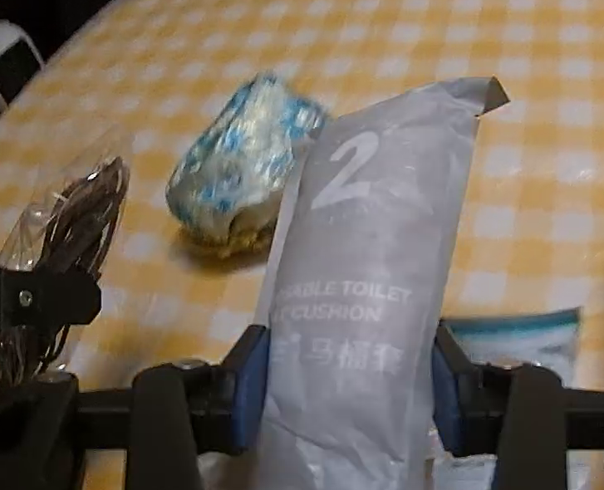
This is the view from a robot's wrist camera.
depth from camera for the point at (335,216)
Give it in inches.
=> 5.7
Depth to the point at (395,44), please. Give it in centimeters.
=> 40.2
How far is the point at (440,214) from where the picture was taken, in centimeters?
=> 14.2
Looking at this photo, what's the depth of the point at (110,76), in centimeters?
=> 47.9
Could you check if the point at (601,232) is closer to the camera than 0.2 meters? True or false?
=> False
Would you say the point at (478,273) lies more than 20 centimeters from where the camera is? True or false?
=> True
